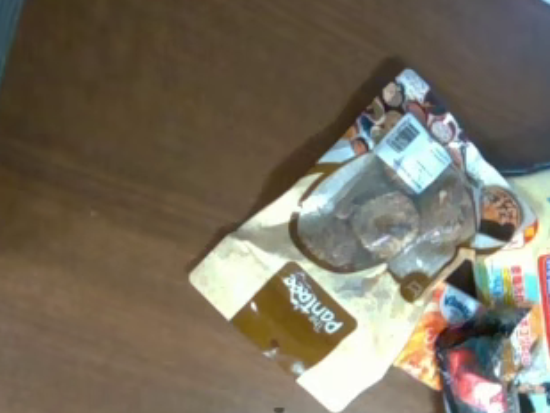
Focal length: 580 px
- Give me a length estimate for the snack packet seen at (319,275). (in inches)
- around 8.7 inches
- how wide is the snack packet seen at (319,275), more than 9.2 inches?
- no
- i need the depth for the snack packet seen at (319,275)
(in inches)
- around 16.4 inches
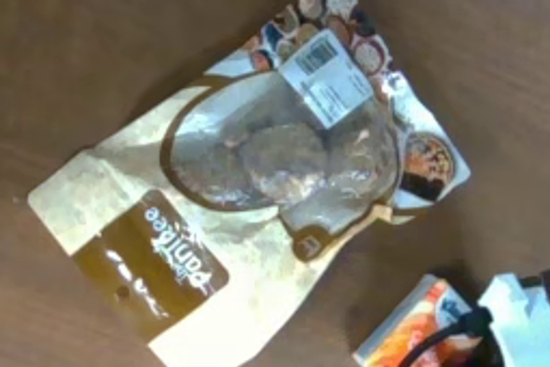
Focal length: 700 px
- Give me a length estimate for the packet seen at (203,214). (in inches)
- around 8.8 inches
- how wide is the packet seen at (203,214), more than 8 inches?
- no
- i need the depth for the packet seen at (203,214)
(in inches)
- around 16.1 inches
